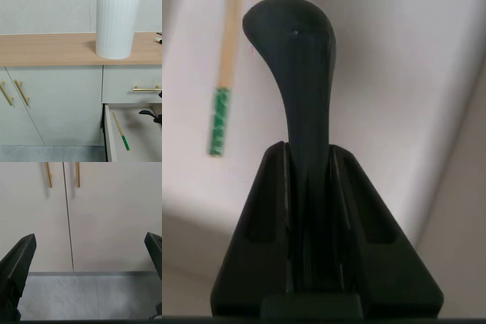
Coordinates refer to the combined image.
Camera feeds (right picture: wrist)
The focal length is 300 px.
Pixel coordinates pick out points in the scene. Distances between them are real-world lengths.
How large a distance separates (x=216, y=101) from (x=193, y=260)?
179 mm

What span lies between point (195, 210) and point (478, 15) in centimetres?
34.4

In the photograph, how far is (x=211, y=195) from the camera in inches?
12.15

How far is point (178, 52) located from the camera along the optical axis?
0.29 metres

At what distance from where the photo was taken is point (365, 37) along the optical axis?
297mm

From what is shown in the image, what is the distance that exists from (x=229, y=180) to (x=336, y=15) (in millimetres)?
200

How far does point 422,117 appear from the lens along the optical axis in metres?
0.31

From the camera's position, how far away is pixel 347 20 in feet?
0.97

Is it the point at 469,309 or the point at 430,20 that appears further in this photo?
the point at 430,20

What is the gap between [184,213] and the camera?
30.9 cm

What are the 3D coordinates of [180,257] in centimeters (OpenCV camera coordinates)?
(-16.2, 10.9, 31.5)

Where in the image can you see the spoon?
[292, 54]

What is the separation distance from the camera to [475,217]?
23.4 cm

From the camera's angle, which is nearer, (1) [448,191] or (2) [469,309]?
(2) [469,309]

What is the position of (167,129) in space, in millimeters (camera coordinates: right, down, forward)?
(-168, -35, 299)

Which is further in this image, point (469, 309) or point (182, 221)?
point (182, 221)

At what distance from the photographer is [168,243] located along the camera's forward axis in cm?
31.1

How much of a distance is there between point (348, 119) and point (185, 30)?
190 mm
